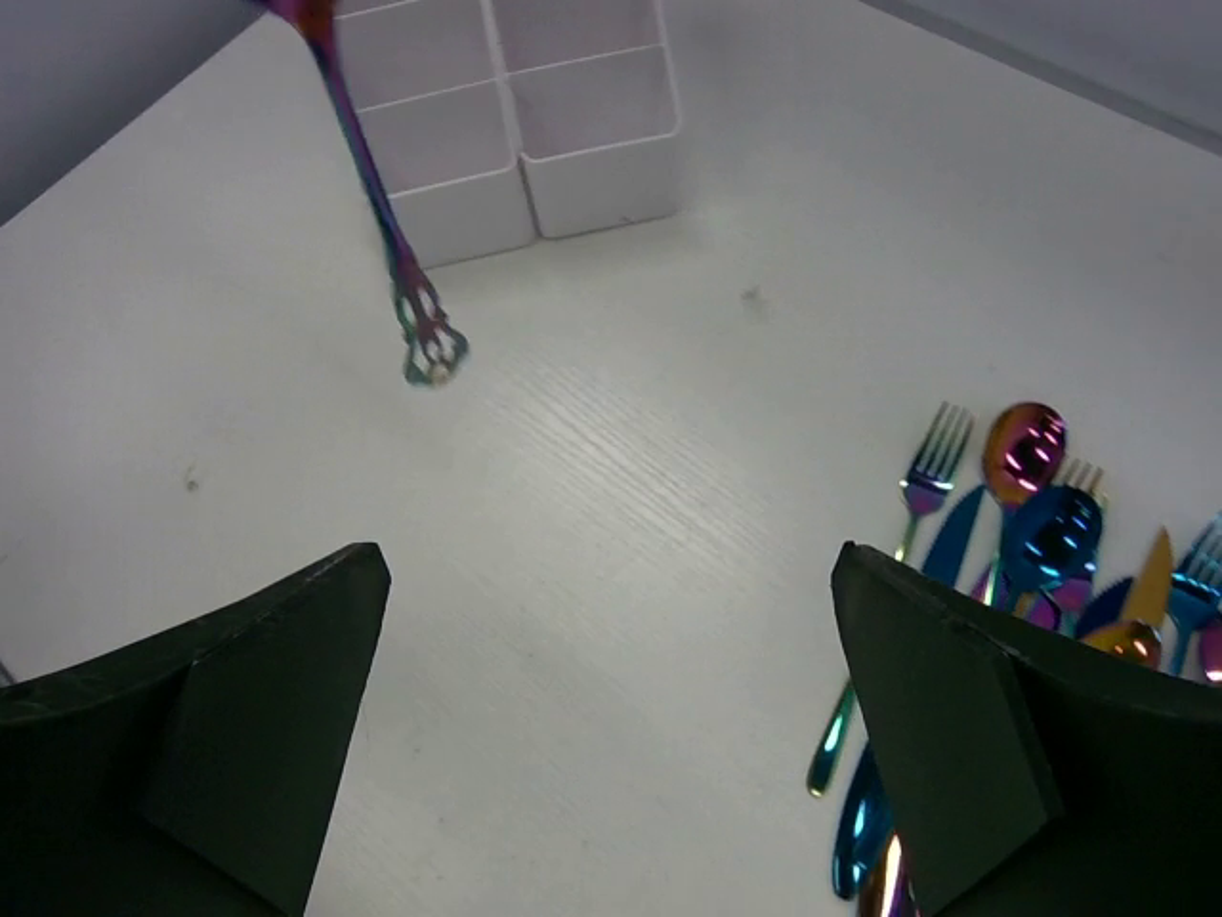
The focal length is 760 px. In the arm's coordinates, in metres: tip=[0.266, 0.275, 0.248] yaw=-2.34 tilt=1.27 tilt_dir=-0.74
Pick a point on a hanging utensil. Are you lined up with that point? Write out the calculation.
Hanging utensil: pixel (373, 191)
Where the gripper would land if lowered vertically: (655, 696)
Gap right in the picture ~ -0.156 m
Gap up in the picture ~ 0.276 m
Picture right, in the arm's axes = (cos(yaw), sin(yaw)) = (cos(-2.34), sin(-2.34)) = (-0.696, -0.718)
Picture up, in the arm's axes = (-sin(yaw), cos(yaw)) = (0.718, -0.696)
Move = gap right * picture right + gap up * picture up = -0.156 * (-0.696, -0.718) + 0.276 * (0.718, -0.696) = (0.307, -0.080) m
Goal = tip + move = (0.266, 0.275) + (0.307, -0.080) = (0.573, 0.195) m
Length of the move = sqrt(0.307**2 + (-0.080)**2) = 0.317 m
Lined up (within 0.02 m)? 0.317 >= 0.02, so no
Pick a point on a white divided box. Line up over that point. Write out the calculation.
White divided box: pixel (573, 115)
Where the gripper would land if lowered vertically: (655, 696)
Gap right in the picture ~ -0.039 m
Gap up in the picture ~ 0.329 m
Picture right, in the arm's axes = (cos(yaw), sin(yaw)) = (cos(-2.34), sin(-2.34)) = (-0.696, -0.718)
Picture up, in the arm's axes = (-sin(yaw), cos(yaw)) = (0.718, -0.696)
Move = gap right * picture right + gap up * picture up = -0.039 * (-0.696, -0.718) + 0.329 * (0.718, -0.696) = (0.263, -0.201) m
Goal = tip + move = (0.266, 0.275) + (0.263, -0.201) = (0.529, 0.074) m
Length of the move = sqrt(0.263**2 + (-0.201)**2) = 0.331 m
Lined up before the move (within 0.02 m)? 0.331 >= 0.02, so no
